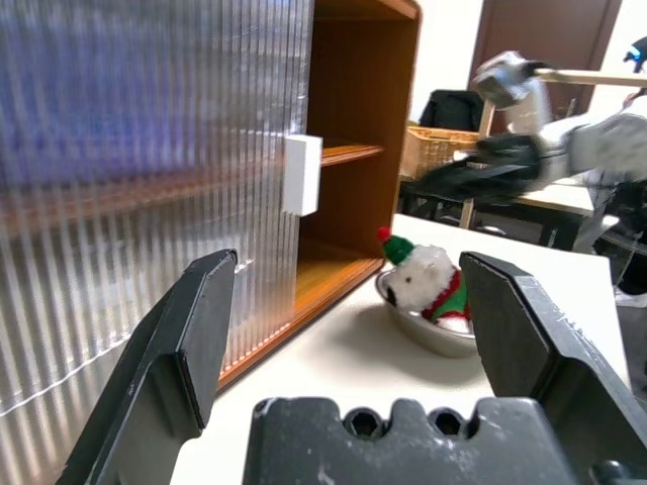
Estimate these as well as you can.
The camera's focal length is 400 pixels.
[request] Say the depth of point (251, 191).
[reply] 11 inches
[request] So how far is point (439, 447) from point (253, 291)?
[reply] 10 inches
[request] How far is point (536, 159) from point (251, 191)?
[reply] 12 inches
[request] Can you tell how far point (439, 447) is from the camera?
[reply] 2 inches
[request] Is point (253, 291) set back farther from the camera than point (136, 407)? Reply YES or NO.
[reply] YES
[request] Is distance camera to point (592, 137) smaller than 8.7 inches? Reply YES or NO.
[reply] NO
